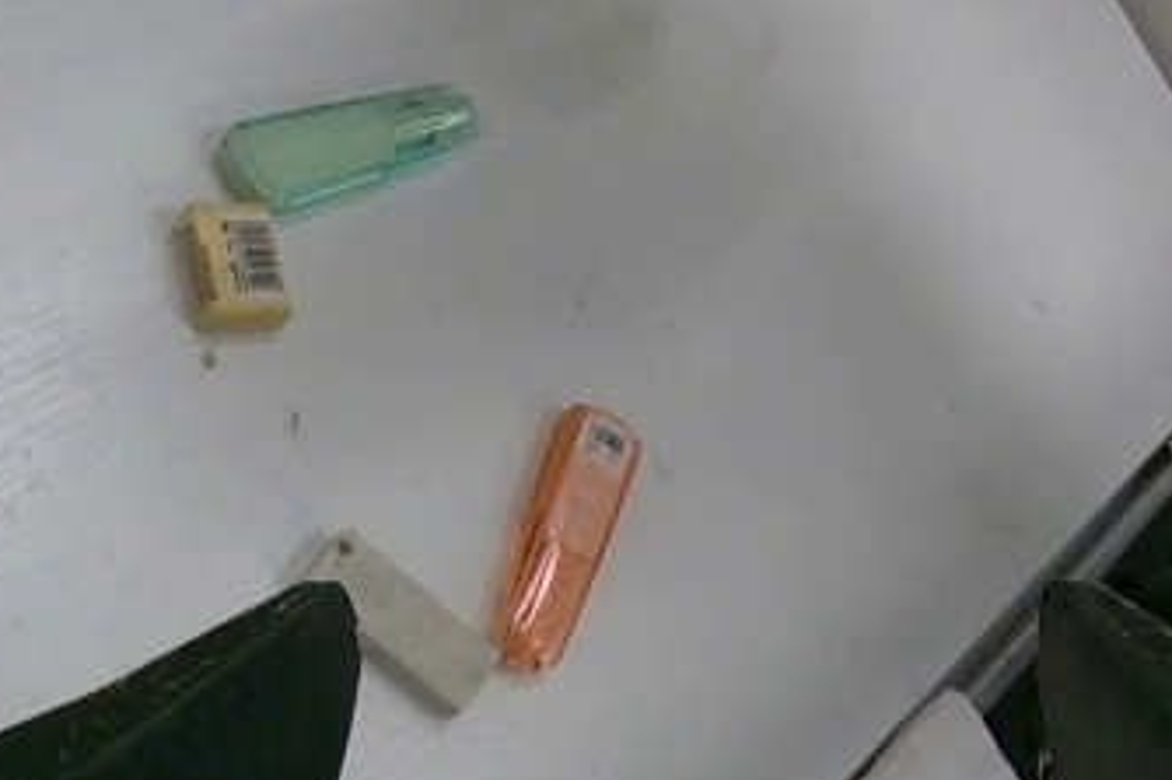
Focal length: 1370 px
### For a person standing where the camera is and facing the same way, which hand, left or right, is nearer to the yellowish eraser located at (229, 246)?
left

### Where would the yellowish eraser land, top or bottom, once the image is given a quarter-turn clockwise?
top

